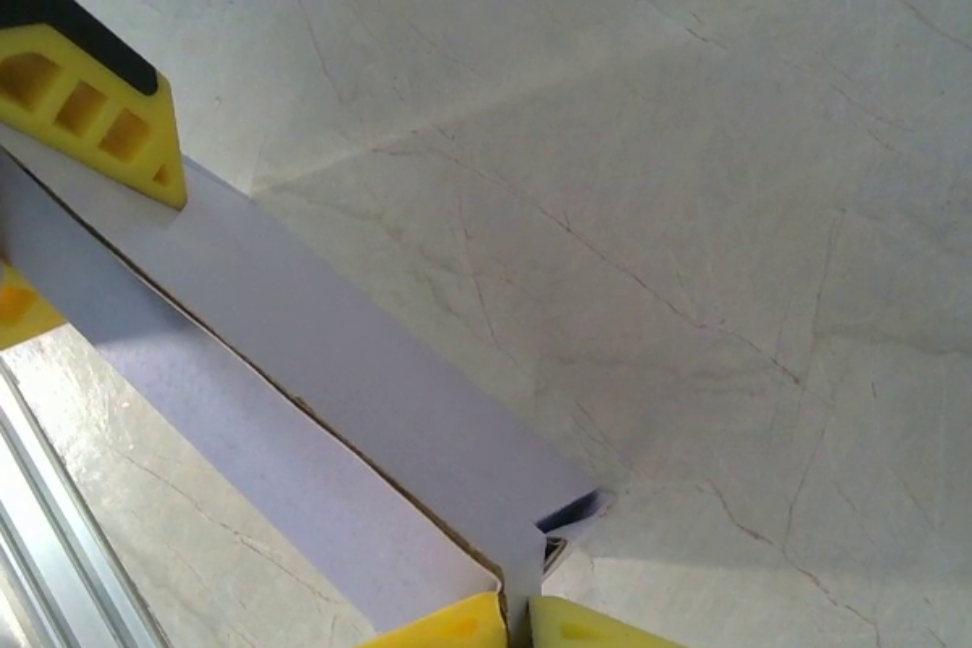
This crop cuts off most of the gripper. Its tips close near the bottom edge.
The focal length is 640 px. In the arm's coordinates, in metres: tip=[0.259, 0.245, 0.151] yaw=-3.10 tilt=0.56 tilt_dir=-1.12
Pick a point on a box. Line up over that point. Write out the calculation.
Box: pixel (414, 492)
Spot straight below the gripper: (612, 504)
Offset right in the image ≈ -0.017 m
Offset up in the image ≈ 0.020 m
Image right, in the arm's axes = (cos(yaw), sin(yaw)) = (cos(-3.10), sin(-3.10)) = (-0.999, -0.042)
Image up, in the arm's axes = (-sin(yaw), cos(yaw)) = (0.042, -0.999)
Move = offset right · image right + offset up · image up = -0.017 · (-0.999, -0.042) + 0.020 · (0.042, -0.999) = (0.018, -0.019) m
New position = tip + move = (0.259, 0.245) + (0.018, -0.019) = (0.277, 0.226) m
Distance to move = √(0.018² + (-0.019)²) = 0.026 m
Already lined up (within 0.02 m)? 0.026 ≥ 0.02, so no
